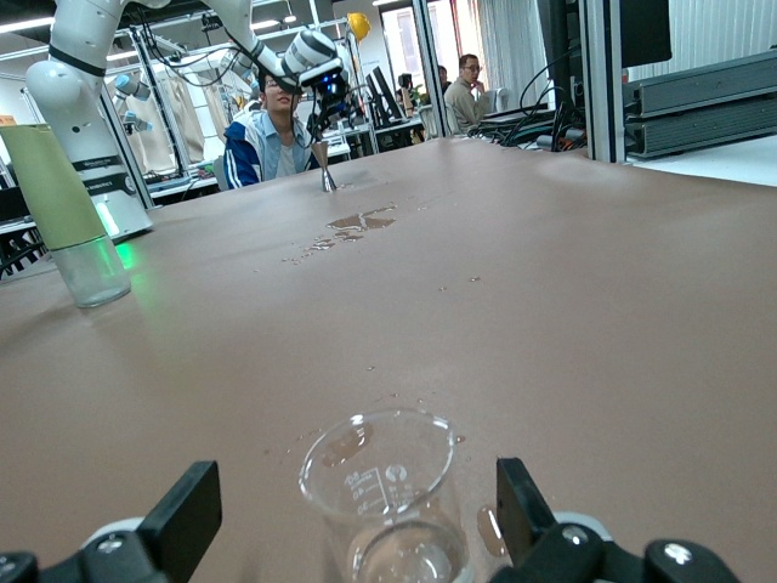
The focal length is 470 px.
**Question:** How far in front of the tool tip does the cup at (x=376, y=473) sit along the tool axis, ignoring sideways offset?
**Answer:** 0.061 m along the approach axis.

